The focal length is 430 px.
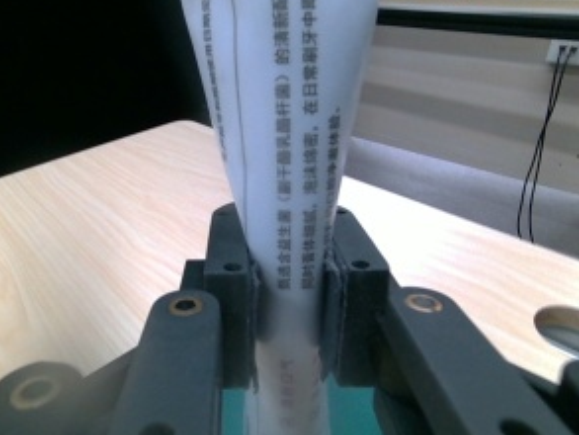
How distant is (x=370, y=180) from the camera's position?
62.51 inches

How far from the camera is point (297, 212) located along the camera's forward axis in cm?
7.4

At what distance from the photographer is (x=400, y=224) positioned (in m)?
0.411

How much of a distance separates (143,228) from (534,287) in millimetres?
326

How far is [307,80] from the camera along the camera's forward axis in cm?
6.1

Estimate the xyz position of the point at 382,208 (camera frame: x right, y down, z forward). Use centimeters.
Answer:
(8.9, -0.9, 43.5)

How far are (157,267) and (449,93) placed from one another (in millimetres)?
1331

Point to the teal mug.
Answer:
(346, 430)

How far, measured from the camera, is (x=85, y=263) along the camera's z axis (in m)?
0.348

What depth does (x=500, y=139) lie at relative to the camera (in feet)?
4.599

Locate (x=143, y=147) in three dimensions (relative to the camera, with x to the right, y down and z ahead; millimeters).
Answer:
(-202, -97, 571)

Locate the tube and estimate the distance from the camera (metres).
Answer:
(287, 123), 0.065 metres

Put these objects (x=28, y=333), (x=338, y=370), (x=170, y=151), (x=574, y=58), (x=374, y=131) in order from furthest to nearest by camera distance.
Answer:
1. (x=374, y=131)
2. (x=574, y=58)
3. (x=170, y=151)
4. (x=28, y=333)
5. (x=338, y=370)

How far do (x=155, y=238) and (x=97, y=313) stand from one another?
10.0cm

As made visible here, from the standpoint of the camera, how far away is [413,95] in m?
1.527

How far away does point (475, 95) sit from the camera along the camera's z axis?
54.78 inches

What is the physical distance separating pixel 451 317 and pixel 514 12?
1029mm

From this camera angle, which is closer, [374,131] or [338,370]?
[338,370]

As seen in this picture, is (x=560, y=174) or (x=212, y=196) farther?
(x=560, y=174)
